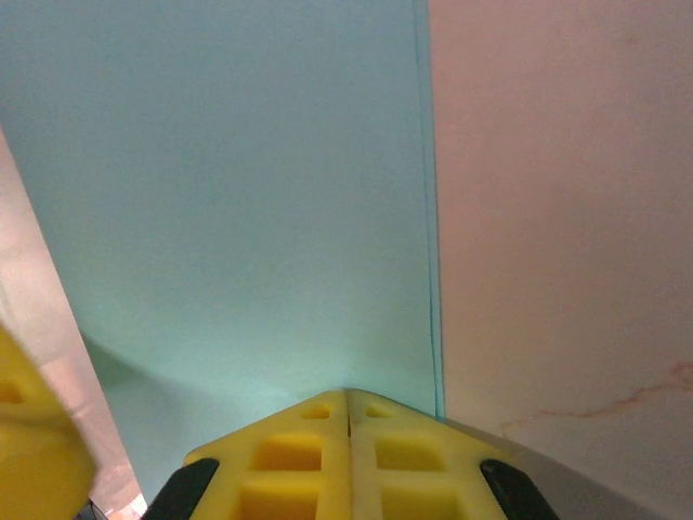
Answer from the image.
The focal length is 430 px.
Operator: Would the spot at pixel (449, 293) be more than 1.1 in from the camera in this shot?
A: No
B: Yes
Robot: B: Yes
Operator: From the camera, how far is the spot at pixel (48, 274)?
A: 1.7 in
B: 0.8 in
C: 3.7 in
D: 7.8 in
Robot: D: 7.8 in
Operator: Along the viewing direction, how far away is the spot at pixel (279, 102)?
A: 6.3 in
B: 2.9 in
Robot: B: 2.9 in
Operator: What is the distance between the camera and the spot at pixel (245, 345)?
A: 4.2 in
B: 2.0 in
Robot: A: 4.2 in
